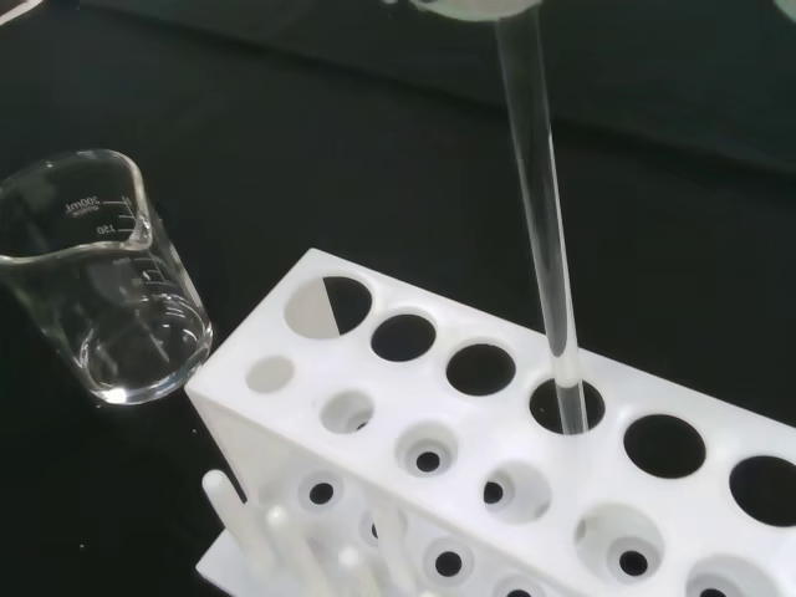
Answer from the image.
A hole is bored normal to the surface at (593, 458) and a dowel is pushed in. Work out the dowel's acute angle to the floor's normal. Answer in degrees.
about 1 deg

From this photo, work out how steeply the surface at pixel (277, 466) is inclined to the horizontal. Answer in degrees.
about 88 deg

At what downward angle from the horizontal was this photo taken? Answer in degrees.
about 47 deg

